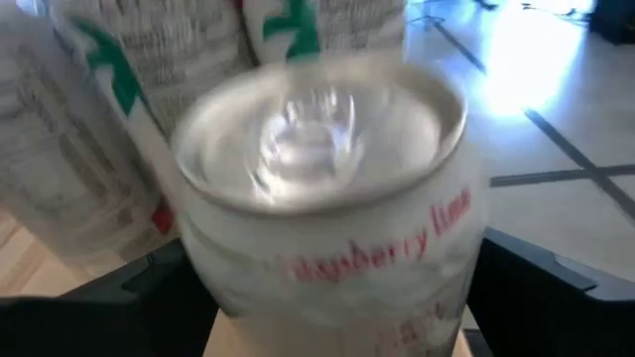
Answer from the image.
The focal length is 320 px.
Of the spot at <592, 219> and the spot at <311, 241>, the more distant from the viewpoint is the spot at <592, 219>.
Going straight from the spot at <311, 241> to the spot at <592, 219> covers 168.5 centimetres.
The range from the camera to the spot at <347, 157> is 6.9 centimetres.
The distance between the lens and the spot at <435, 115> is 7.4 centimetres.
